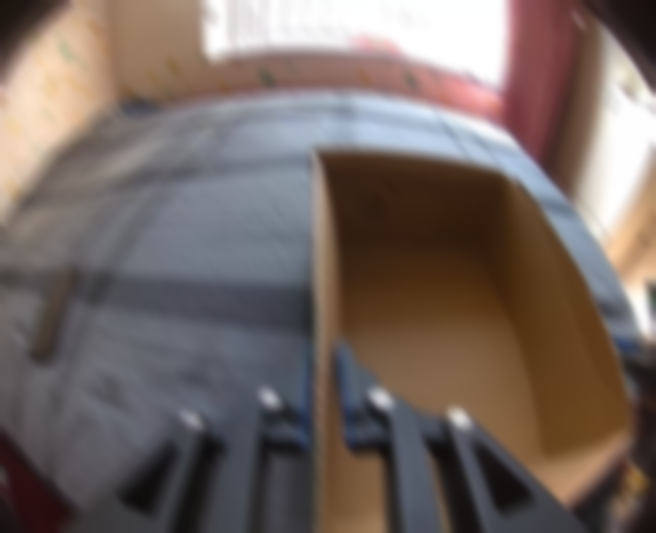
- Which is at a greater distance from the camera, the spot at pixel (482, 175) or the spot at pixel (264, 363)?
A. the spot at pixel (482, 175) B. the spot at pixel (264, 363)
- A.
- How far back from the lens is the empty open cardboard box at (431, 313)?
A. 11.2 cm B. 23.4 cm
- B.
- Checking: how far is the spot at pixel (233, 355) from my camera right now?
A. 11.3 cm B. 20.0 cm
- B.
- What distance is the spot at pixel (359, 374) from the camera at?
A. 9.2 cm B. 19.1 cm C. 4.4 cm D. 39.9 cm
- A.
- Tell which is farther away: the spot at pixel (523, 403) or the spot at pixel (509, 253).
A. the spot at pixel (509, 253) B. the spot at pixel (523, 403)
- A.
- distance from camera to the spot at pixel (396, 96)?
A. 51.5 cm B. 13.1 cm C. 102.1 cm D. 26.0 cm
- C.
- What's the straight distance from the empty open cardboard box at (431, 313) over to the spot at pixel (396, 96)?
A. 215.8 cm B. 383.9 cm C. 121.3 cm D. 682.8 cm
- C.
